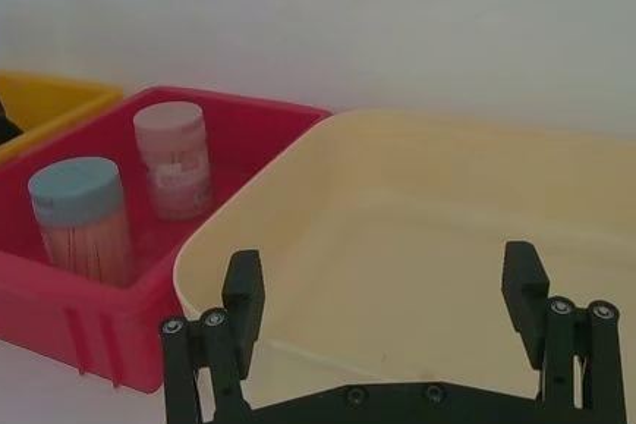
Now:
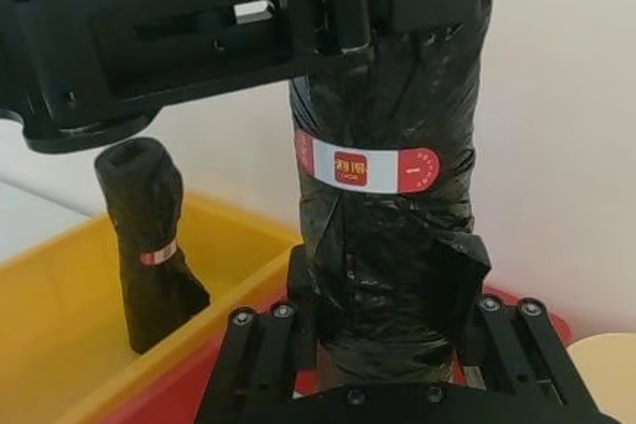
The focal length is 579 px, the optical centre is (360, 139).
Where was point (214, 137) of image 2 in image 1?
[23, 11]
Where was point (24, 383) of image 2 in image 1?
out of view
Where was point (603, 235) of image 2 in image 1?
[348, 41]
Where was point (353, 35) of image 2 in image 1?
moved
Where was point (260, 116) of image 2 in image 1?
out of view
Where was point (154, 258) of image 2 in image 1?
out of view
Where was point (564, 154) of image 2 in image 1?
out of view
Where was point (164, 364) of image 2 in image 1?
out of view
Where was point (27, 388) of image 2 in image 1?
out of view
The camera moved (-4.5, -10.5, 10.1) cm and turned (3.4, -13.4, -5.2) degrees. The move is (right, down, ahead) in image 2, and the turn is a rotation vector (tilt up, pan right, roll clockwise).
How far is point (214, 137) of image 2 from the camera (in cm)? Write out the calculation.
Match in image 1: (23, 11)
Lens distortion: small
Without the rotation = (23, 11) rotated by (-3.4, 13.4, 5.2) degrees = (197, 36)
Disparity in y = 36 - 137 = -101 px
Pixels from centre = 36 - 139 = -103 px
Depth = (focal length * move down - pixels from centre * move ahead) / disparity = (579 * (-10.5) - (-103) * 10.1) / (-101) = (-6079.5 - (-1040.3)) / (-101) = -5039.2 / (-101) = 49.9 cm
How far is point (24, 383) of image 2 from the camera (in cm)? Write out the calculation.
Match in image 1: out of view, so can't triangulate
Depth: about 39.9 cm
